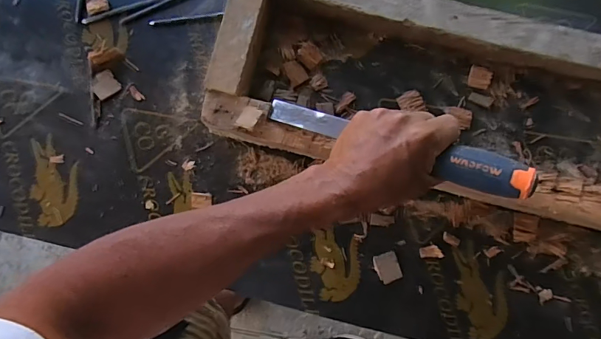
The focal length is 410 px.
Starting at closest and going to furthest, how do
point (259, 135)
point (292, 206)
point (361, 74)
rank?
1. point (292, 206)
2. point (259, 135)
3. point (361, 74)

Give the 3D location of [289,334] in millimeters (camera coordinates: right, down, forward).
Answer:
(-32, 499, 1257)

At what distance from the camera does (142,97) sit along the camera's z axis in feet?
1.646

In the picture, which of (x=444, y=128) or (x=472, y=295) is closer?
(x=444, y=128)

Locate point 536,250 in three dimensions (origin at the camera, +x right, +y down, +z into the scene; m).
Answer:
(0.268, 0.092, 0.466)

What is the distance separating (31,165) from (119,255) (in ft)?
0.964

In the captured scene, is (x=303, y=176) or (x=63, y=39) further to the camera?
(x=63, y=39)

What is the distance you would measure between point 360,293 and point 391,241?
68 millimetres

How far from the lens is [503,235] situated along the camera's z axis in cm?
46.8

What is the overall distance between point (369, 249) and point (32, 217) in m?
0.398

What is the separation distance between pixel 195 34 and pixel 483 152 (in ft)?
1.186

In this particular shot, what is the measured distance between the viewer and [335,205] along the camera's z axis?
1.132ft

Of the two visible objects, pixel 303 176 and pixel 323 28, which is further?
pixel 323 28

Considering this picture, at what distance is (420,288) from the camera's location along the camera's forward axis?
466 mm

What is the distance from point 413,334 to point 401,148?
23.9cm

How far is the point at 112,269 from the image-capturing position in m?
0.282

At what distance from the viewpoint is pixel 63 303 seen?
25.7 centimetres

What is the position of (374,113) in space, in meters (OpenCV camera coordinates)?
(0.066, -0.050, 0.364)

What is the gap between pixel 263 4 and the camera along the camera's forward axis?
1.482ft

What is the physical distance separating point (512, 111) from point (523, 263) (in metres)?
0.175

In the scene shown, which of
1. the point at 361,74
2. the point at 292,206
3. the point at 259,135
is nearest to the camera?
the point at 292,206

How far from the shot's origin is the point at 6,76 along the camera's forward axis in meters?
0.506

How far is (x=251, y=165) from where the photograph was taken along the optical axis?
0.490 m
